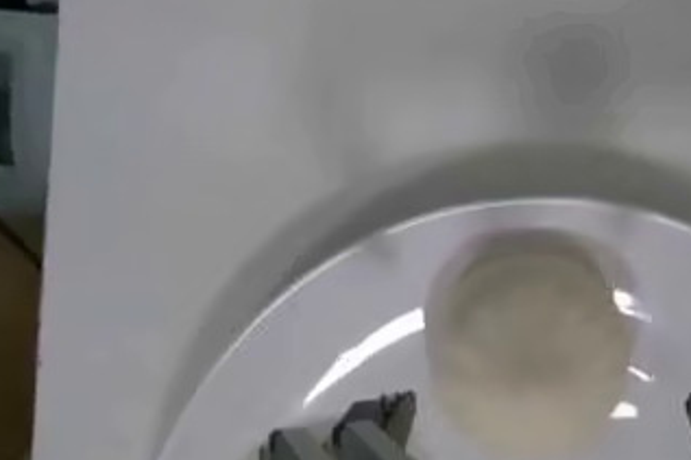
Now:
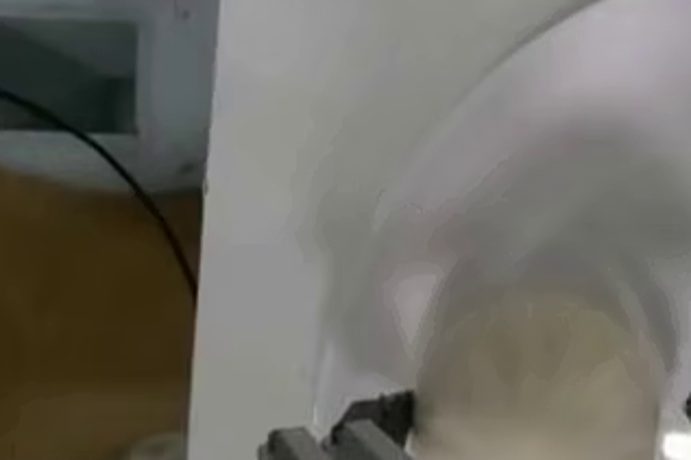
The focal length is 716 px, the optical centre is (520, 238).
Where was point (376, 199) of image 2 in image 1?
[192, 374]
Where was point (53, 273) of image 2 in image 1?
out of view
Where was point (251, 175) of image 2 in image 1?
[80, 352]
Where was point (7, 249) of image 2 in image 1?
out of view
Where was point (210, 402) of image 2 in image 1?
out of view
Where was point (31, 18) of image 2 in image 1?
out of view
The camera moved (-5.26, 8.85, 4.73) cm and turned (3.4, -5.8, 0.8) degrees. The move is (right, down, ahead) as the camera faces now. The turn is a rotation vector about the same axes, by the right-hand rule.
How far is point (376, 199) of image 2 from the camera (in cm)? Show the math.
Same point in image 1: (192, 374)
Lens distortion: small
With the camera's turn undone = (192, 374) rotated by (-3.4, 5.8, -0.8) degrees = (275, 416)
Shift in y = 416 − 199 = 217 px
Pixels from centre = 416 − 238 = 178 px
Depth = (focal length × move down − pixels from centre × move ahead) / shift = (716 × 8.85 − 178 × 4.73) / 217 = (6336.6 − 841.94) / 217 = 5494.66 / 217 = 25.3 cm
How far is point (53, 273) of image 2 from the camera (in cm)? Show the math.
Same point in image 1: out of view, so can't triangulate
Estimated depth ≈ 99.9 cm
